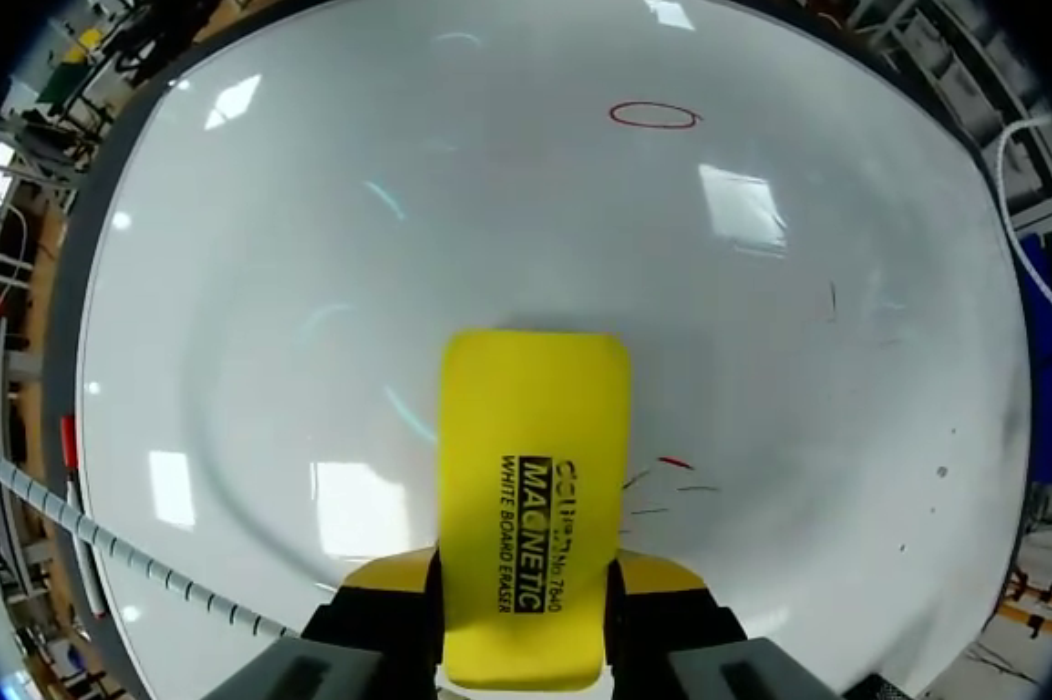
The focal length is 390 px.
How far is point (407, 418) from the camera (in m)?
0.123
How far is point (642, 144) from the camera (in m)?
0.128
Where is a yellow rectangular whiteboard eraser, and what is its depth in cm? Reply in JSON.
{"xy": [536, 405], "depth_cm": 8.8}
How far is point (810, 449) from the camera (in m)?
0.121
